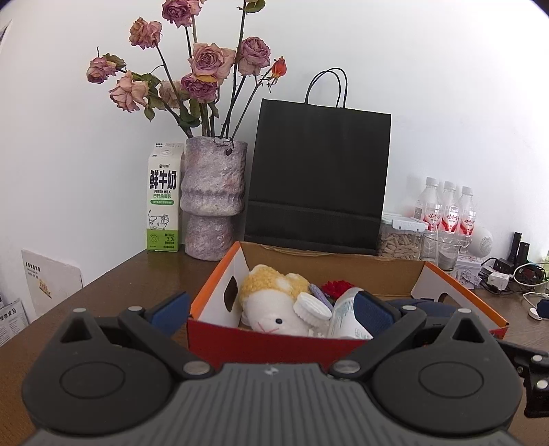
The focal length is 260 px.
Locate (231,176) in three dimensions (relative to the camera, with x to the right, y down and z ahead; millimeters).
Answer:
(-77, -101, 469)

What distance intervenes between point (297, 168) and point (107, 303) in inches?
15.20

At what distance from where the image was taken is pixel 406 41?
467 millimetres

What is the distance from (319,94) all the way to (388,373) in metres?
0.587

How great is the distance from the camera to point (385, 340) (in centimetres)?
7.0

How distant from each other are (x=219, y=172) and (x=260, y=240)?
0.487ft

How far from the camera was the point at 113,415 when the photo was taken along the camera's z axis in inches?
1.40

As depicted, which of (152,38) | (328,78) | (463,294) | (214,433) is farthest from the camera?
(328,78)

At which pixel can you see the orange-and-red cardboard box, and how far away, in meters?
(274, 347), 0.177 meters

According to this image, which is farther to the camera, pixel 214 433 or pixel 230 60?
pixel 230 60

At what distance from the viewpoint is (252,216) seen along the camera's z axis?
0.478m

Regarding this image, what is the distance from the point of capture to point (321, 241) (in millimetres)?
477

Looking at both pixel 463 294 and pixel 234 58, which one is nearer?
pixel 463 294

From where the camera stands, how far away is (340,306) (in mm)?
240

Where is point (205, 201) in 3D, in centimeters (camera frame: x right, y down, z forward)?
(-12.4, -5.2, 46.0)

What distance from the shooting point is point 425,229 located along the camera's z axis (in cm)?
45.8

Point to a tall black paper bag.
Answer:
[317,175]

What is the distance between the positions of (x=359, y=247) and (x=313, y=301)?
25.4 centimetres

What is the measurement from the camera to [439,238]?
0.450 meters
